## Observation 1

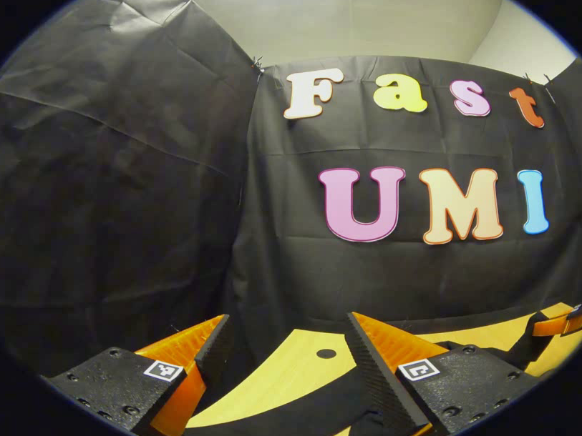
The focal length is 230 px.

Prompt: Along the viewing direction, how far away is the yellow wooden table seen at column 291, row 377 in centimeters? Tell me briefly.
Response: Looks like 38.7 cm.

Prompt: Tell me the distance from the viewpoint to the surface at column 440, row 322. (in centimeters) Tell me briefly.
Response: Roughly 62.7 cm.

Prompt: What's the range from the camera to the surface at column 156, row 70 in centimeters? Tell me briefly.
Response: 38.4 cm from the camera.

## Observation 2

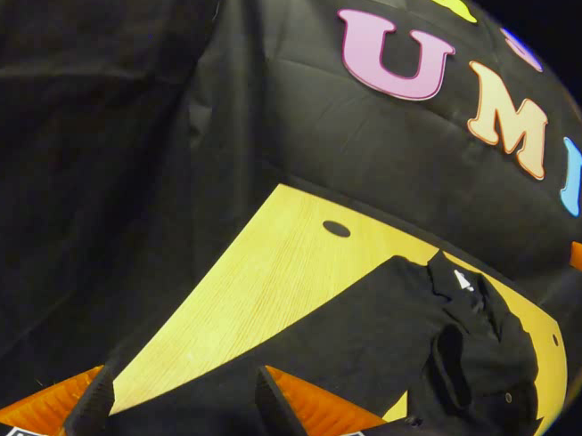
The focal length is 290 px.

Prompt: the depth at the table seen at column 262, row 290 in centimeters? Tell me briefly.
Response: Looks like 26.9 cm.

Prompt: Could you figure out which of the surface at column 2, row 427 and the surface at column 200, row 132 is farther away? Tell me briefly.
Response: The surface at column 200, row 132, I'd say.

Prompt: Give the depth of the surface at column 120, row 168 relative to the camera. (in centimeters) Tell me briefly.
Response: Depth: 39.5 cm.

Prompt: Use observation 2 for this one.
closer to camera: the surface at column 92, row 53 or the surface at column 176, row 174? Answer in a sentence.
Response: That's the surface at column 92, row 53.

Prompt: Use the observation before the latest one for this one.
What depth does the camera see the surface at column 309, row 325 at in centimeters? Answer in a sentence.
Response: I'd say 81.4 cm.

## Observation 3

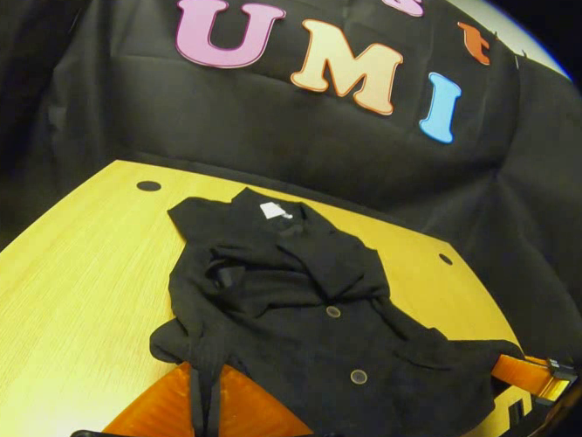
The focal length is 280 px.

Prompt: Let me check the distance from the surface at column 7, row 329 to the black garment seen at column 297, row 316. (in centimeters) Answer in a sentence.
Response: I'd say 31.1 cm.

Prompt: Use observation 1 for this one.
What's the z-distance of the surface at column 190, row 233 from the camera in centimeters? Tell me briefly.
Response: Somewhere near 59.7 cm.

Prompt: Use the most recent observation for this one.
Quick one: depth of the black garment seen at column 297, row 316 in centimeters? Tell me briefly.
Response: Roughly 29.5 cm.

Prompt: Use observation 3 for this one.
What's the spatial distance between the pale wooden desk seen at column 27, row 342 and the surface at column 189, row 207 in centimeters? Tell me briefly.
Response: About 35.2 cm apart.

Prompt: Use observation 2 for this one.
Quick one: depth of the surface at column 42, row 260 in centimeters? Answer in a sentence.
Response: The surface at column 42, row 260 sits about 22.7 cm away.

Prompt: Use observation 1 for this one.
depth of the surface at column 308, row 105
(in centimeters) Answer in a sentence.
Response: I'd say 88.0 cm.

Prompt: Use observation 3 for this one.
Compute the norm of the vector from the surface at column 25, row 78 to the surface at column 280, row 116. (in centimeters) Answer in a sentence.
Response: The distance is about 71.8 cm.

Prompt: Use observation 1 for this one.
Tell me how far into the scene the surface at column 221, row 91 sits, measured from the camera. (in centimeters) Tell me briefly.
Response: Depth: 69.2 cm.

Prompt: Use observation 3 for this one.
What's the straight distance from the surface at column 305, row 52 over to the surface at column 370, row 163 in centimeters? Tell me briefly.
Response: Close to 43.7 cm.

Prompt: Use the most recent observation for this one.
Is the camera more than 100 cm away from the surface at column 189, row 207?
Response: No

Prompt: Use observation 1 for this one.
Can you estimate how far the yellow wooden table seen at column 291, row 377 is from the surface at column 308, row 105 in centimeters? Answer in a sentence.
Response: They're about 108.5 cm apart.

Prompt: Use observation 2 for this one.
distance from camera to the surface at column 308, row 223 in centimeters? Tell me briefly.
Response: 46.6 cm.

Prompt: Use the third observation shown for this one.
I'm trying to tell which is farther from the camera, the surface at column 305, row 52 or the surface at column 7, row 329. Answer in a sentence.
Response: The surface at column 305, row 52 is the farther one.

